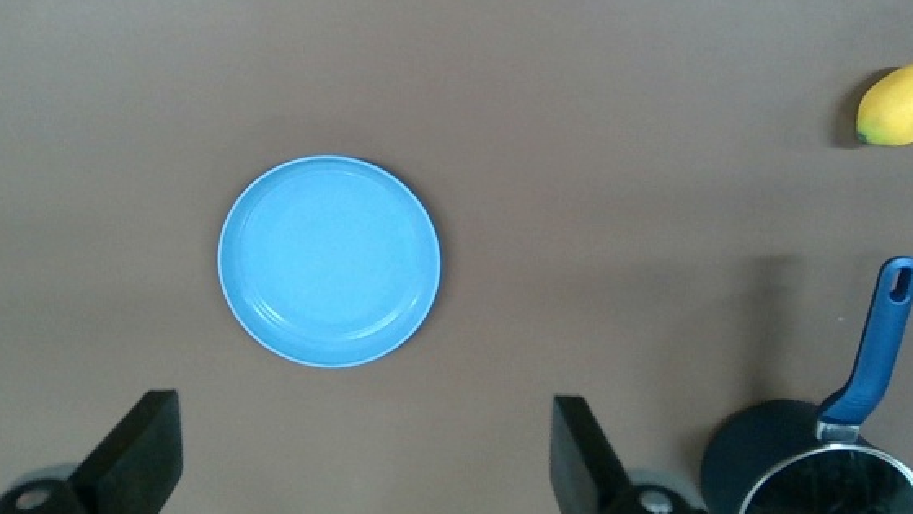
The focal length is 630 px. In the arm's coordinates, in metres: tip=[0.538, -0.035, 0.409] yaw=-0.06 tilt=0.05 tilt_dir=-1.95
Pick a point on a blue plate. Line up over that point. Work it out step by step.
Blue plate: at (330, 260)
Where the gripper would land: (404, 170)
Error right in the image ≈ -0.069 m
Error up in the image ≈ -0.081 m
Image right, in the arm's axes = (cos(yaw), sin(yaw)) = (cos(-0.06), sin(-0.06)) = (0.998, -0.060)
Image up, in the arm's axes = (-sin(yaw), cos(yaw)) = (0.060, 0.998)
Move = error right * image right + error up * image up = -0.069 * (0.998, -0.060) + (-0.081) * (0.060, 0.998) = (-0.074, -0.077) m
Target = tip + move = (0.538, -0.035) + (-0.074, -0.077) = (0.464, -0.112) m
Distance to move = sqrt((-0.074)^2 + (-0.077)^2) = 0.107 m
Lined up before moving (within 0.02 m)? 0.107 >= 0.02, so no
